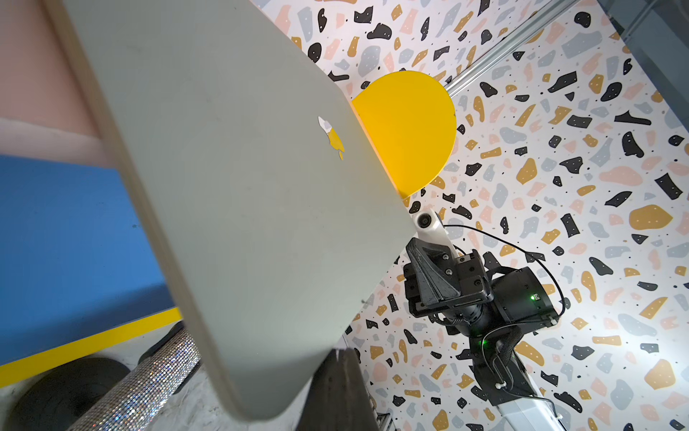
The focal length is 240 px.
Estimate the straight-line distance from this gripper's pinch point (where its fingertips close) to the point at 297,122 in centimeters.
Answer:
12.2

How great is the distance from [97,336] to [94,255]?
0.144 meters

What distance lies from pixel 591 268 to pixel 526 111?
0.386 metres

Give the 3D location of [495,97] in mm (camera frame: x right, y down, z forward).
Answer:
(408, -310, 632)

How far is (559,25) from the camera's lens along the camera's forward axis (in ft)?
1.853

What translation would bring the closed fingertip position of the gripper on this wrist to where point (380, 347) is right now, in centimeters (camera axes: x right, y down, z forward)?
(13.1, 32.1, 68.6)

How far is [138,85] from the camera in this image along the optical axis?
65 mm

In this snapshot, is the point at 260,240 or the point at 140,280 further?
the point at 140,280

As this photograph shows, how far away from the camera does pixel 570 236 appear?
23.19 inches

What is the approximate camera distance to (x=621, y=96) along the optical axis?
0.540 metres

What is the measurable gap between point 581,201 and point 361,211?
2.282 feet

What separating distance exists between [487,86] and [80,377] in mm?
942

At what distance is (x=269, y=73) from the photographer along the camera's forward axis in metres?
0.144

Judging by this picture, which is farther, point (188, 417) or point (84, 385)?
point (188, 417)

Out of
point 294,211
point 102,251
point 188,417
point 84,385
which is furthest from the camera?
point 188,417

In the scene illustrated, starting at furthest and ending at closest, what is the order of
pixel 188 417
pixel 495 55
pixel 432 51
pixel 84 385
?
1. pixel 495 55
2. pixel 432 51
3. pixel 188 417
4. pixel 84 385

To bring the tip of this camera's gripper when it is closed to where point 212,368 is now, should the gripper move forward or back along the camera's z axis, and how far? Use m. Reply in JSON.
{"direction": "back", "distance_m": 0.039}

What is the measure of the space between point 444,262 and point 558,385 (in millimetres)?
621

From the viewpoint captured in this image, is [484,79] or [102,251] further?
[484,79]

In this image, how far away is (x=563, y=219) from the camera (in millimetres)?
594

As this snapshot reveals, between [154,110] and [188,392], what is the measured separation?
1.559ft

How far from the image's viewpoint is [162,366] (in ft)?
0.694

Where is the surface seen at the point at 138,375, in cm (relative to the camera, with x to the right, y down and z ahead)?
(-16.4, 11.5, 19.7)

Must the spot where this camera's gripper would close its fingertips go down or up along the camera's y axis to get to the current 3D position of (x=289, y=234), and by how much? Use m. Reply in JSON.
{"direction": "up", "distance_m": 0.047}

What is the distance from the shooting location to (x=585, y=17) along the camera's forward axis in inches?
21.49

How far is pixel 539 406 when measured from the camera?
0.306m

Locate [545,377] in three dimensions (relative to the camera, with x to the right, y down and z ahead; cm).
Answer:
(52.1, 36.1, 60.9)
